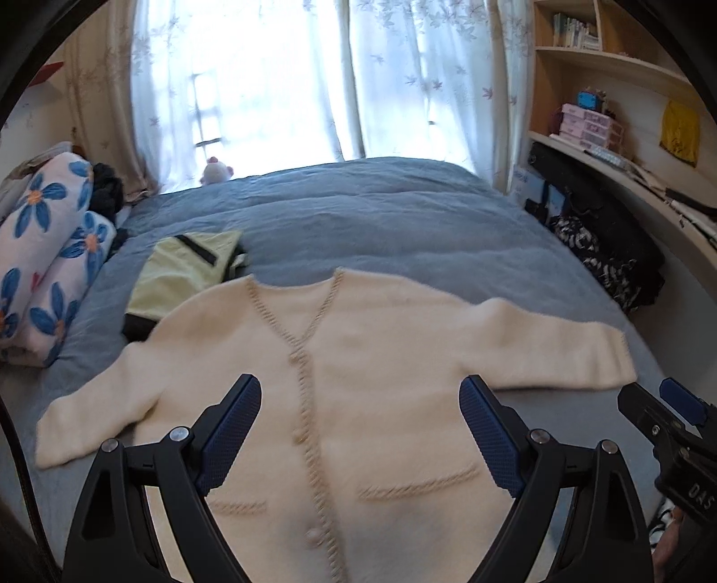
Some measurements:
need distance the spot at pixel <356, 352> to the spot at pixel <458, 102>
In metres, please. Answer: 1.221 metres
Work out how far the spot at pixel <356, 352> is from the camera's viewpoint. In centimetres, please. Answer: 41.4 centimetres
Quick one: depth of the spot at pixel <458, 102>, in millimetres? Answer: 947 millimetres
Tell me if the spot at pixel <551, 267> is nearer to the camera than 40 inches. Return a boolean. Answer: true
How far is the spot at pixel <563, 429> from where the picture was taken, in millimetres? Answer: 289 millimetres
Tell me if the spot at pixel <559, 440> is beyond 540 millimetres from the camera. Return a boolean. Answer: false
